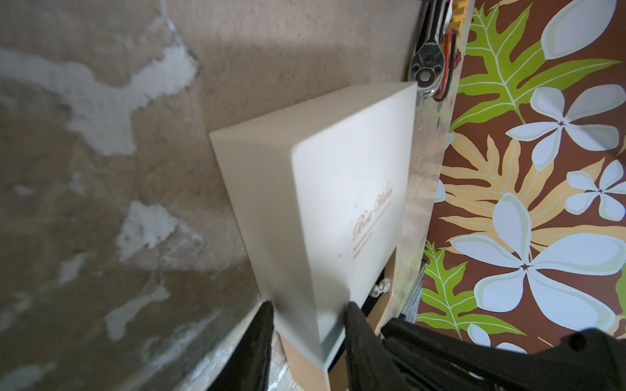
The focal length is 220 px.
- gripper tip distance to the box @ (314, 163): 2.8 inches
